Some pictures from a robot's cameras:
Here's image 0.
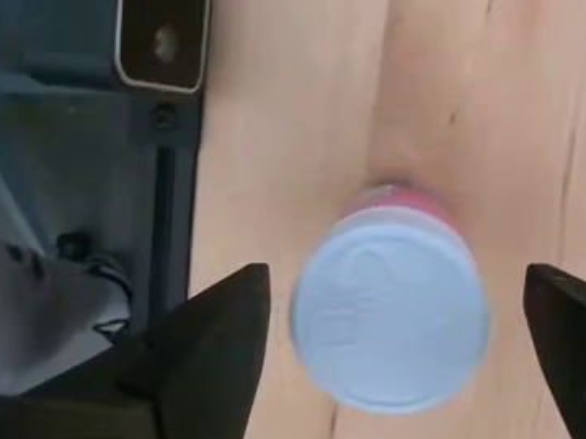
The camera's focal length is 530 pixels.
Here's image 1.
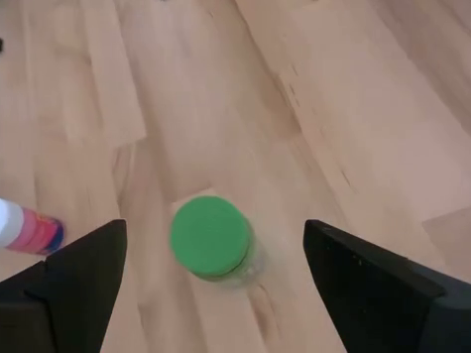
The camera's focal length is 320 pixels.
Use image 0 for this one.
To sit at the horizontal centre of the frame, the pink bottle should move left.
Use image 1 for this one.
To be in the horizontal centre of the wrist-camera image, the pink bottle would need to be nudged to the right.
